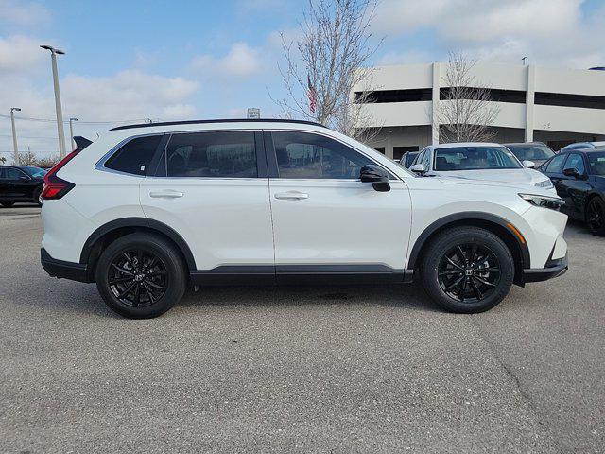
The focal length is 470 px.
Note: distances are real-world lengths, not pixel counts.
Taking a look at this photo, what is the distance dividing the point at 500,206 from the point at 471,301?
0.92 metres

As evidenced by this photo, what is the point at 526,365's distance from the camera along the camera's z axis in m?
3.33

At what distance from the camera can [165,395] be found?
3.04 metres

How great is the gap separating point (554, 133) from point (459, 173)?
42919mm

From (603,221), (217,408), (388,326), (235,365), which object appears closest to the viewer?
(217,408)

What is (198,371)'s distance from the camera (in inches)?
133

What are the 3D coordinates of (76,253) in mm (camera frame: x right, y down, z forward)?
(-2130, 254, 4410)

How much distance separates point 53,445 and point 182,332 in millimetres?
1648

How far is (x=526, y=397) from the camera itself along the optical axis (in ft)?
9.52

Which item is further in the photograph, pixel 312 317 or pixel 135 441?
pixel 312 317

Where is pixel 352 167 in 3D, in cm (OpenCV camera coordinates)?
(46, -55, 436)

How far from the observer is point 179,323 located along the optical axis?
14.3ft

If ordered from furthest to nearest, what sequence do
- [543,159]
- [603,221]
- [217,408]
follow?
[543,159] → [603,221] → [217,408]

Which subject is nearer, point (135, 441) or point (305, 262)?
point (135, 441)

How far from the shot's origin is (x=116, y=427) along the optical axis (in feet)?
8.82

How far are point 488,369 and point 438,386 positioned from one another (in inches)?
18.7

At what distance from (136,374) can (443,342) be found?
236 cm

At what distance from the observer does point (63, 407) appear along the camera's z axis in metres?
2.92

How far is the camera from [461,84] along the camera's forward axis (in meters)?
36.8

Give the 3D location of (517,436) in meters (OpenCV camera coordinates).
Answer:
(1.16, 1.12, 2.52)

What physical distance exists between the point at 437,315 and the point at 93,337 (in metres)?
3.11

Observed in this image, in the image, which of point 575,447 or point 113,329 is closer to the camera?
point 575,447

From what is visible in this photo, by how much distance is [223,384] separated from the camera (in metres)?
3.17
